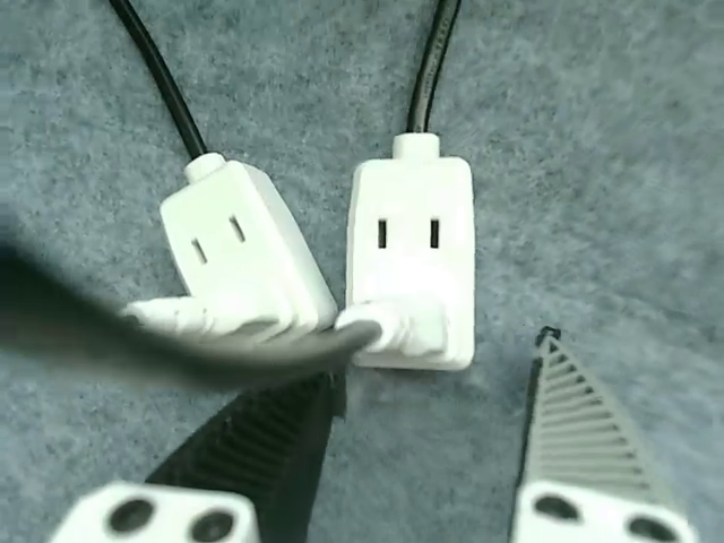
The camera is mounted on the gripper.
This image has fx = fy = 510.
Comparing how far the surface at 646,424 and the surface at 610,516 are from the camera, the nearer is the surface at 610,516.
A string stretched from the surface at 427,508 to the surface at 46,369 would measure 124 mm.
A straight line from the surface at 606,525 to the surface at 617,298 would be 67 mm long.
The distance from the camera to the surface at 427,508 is 135 mm.
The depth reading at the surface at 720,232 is 118 mm.
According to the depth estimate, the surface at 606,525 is 70 mm from the camera.
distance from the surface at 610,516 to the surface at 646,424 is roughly 61 mm
